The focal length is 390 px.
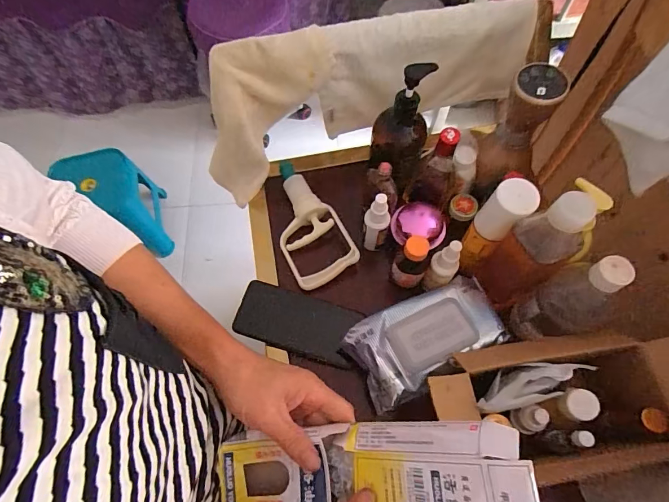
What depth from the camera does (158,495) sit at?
219 millimetres

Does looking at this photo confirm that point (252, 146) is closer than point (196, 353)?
No

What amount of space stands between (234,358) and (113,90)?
182.6 centimetres

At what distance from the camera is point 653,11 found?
1.607 ft

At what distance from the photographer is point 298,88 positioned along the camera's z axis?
1.744 ft

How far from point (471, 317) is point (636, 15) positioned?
41.2 centimetres

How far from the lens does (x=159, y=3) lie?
144.9 cm

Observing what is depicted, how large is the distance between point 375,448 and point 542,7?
0.564 m

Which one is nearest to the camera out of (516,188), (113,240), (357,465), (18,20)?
(357,465)

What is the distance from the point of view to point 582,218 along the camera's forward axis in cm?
35.6

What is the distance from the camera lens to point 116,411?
204 millimetres

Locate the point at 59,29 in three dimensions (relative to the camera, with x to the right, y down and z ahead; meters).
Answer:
(-1.072, -0.854, 1.530)

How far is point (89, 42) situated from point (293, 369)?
70.71 inches

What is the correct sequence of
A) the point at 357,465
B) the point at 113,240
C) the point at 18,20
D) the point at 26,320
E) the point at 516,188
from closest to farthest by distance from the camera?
1. the point at 26,320
2. the point at 357,465
3. the point at 113,240
4. the point at 516,188
5. the point at 18,20

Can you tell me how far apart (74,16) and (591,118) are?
1.784 metres

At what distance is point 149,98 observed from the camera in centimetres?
174.5

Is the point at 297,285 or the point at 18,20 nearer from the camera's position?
the point at 297,285

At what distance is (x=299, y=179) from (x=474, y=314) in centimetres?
31.2

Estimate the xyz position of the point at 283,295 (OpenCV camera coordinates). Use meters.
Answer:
(-0.072, 0.063, 0.538)

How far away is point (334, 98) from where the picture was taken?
0.589 meters

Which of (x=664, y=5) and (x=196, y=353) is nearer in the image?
(x=196, y=353)

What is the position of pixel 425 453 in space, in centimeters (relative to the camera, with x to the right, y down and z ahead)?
(6.1, 13.8, 25.9)

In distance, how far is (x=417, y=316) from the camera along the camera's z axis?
0.474 meters
